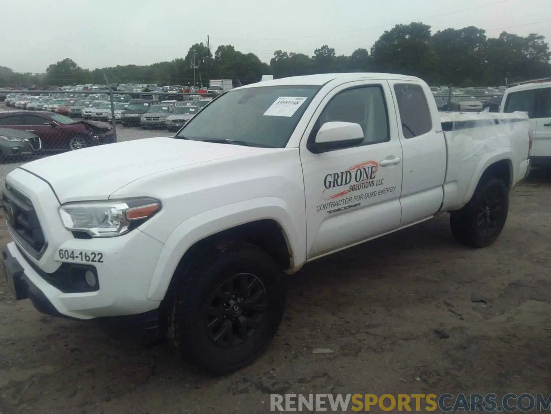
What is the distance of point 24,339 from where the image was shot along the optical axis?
3385mm

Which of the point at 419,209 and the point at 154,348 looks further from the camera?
the point at 419,209

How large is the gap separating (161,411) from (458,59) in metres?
63.0

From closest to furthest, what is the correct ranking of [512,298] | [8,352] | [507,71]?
[8,352] < [512,298] < [507,71]

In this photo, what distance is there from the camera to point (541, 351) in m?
3.17

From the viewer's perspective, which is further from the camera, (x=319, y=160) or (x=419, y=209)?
(x=419, y=209)

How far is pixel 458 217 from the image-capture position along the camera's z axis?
5.02 m

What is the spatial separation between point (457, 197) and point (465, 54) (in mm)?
61650

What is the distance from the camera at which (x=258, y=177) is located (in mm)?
2900

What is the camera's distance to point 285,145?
3.16 m

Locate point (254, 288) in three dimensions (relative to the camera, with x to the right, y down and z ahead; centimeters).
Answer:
(-14, 53, 296)

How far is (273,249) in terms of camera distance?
317 centimetres

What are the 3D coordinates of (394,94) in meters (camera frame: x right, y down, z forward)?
(1.06, -1.00, 4.05)

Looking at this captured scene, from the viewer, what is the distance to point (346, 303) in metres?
3.92

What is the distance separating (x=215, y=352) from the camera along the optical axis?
277 centimetres

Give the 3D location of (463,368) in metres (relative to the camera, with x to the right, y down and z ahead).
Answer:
(1.23, 1.06, 2.98)

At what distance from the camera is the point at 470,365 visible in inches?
119

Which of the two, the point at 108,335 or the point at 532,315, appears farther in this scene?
the point at 532,315

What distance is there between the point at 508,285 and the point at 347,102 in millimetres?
2310

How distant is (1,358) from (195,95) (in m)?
6.63

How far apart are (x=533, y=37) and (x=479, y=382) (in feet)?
239

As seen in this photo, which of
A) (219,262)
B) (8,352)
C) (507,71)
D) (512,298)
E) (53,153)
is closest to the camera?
(219,262)

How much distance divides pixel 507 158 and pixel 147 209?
4.20 m
